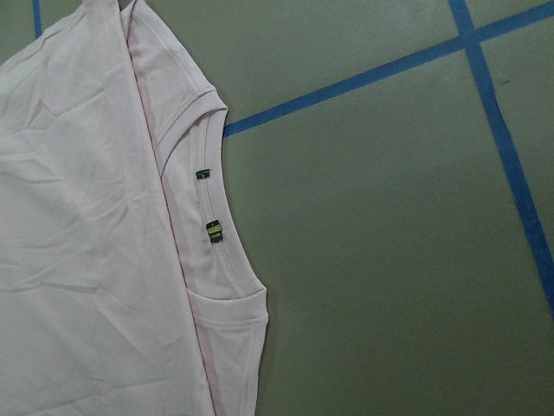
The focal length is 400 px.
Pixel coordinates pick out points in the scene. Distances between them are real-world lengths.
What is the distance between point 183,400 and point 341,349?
139mm

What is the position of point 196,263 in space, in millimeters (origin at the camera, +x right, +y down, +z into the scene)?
(-69, 47, 335)

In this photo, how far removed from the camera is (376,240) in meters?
0.283

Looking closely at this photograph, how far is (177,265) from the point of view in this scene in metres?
0.339

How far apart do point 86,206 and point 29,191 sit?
8.2 cm

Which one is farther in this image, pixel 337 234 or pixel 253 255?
pixel 253 255

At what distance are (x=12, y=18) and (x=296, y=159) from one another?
40.2 cm

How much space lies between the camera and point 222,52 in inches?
13.78

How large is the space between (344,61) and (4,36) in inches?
16.24

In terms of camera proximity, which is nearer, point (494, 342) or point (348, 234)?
point (494, 342)

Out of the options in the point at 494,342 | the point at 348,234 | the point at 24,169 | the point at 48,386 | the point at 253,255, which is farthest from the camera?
the point at 24,169

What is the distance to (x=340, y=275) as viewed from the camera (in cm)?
28.9

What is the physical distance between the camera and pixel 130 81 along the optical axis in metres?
0.383

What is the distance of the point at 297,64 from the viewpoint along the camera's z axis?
0.322 metres

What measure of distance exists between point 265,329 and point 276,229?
0.251ft

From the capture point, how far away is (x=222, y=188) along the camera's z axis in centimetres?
33.3

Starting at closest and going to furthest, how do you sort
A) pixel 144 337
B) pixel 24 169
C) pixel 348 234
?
pixel 348 234, pixel 144 337, pixel 24 169

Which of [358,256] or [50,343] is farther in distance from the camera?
[50,343]

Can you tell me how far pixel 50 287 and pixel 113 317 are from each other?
8.4 centimetres

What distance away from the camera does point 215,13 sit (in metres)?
0.358

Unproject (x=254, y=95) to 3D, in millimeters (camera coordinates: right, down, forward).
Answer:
(-19, -92, 333)

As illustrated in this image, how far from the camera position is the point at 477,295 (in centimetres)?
25.6

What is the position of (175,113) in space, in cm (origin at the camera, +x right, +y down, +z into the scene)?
(-9.2, -8.4, 36.0)
